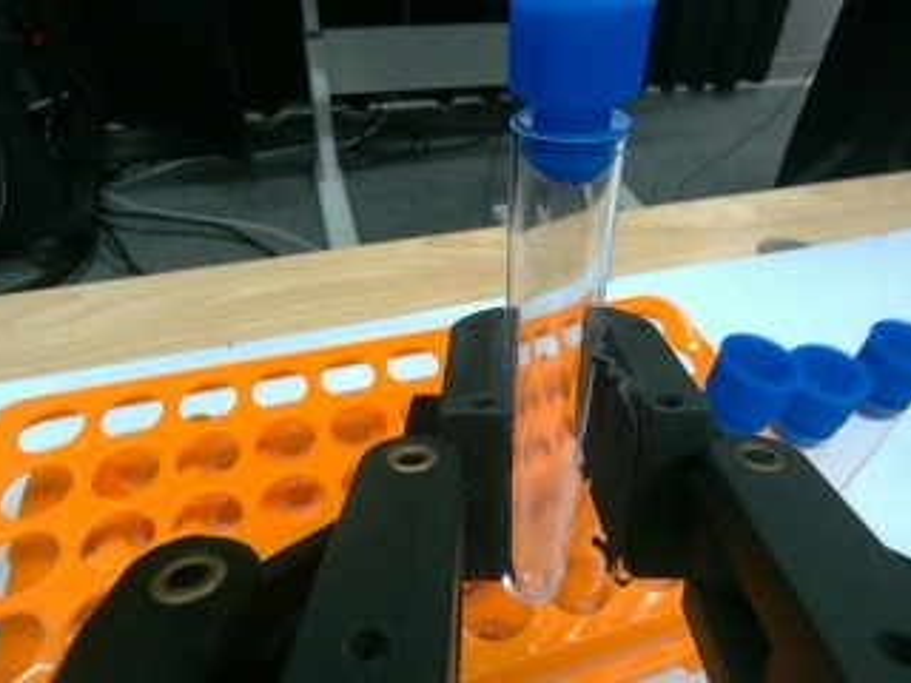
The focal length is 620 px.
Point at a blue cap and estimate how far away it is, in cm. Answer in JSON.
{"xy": [755, 374], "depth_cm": 11.7}
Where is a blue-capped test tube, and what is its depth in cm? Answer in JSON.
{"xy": [579, 38], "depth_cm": 5.3}
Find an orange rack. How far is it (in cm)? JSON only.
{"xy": [126, 465], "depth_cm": 18.6}
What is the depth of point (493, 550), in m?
0.09
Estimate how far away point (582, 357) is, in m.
0.08
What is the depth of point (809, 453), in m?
0.14
